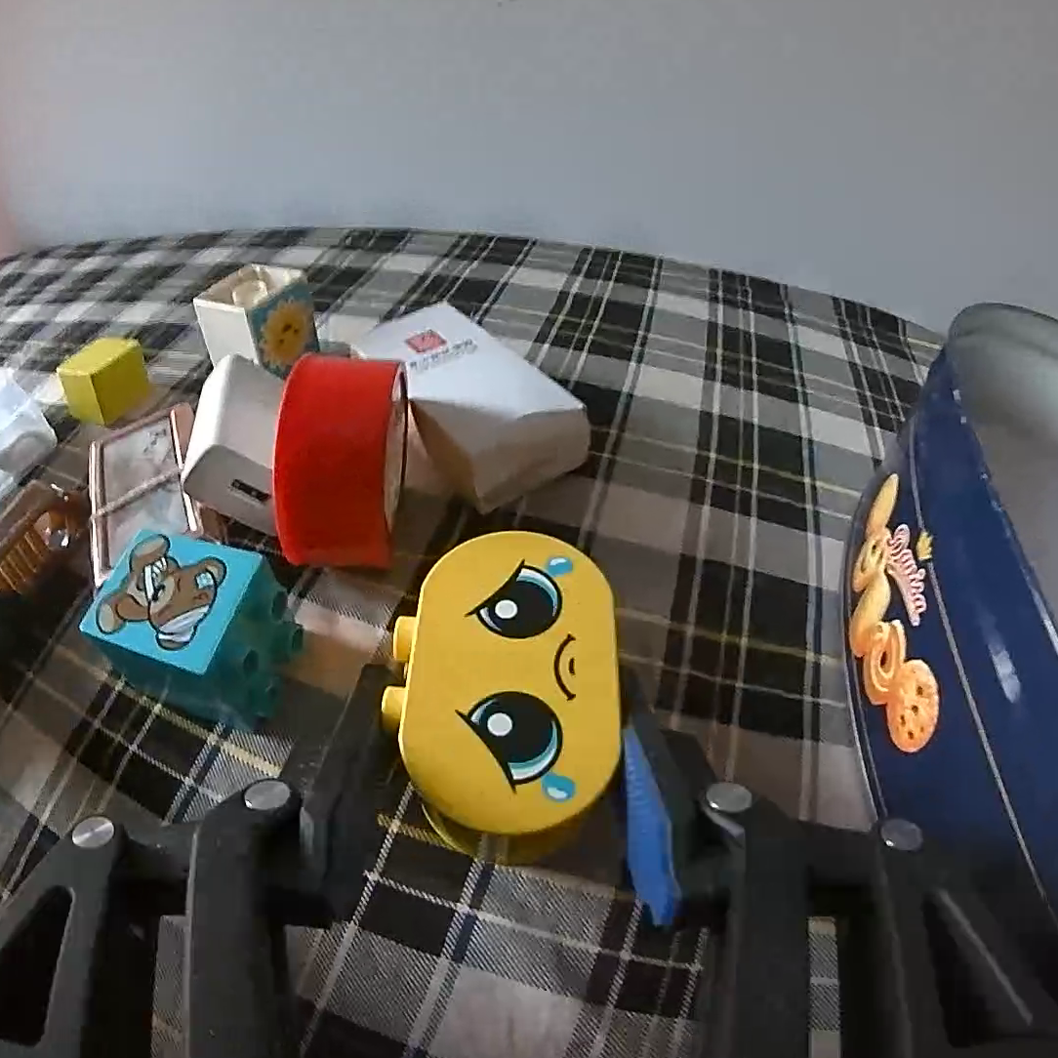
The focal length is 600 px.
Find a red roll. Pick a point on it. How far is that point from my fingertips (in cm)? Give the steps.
Where the fingertips would meet: pixel (497, 692), depth ≈ 12.9 cm
Red roll: pixel (342, 407), depth ≈ 12.7 cm
Ahead = object depth − fingertip depth = 12.7 − 12.9 = -0.2 cm
Right of the fingertips ≈ -3.4 cm
Down from the fingertips ≈ -6.3 cm
Distance = √(ahead² + right² + down²) = √((-0.2)² + (-3.4)² + (-6.3)²) = 7.2 cm
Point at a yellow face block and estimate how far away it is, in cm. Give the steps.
Position in the image: (505, 711)
Opposite edges: (405, 683), (618, 683)
Size in pixels = 618 − 405 = 213 px
Physical size ≈ 3.7 cm
Distance from the camera = focal length × physical size / size in pixels = 600 × 3.7 / 213 = 10.4 cm
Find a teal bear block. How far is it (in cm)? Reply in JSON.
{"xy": [190, 619], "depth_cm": 11.3}
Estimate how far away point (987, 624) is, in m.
0.080
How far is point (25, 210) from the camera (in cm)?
37.4
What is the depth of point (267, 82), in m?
0.271
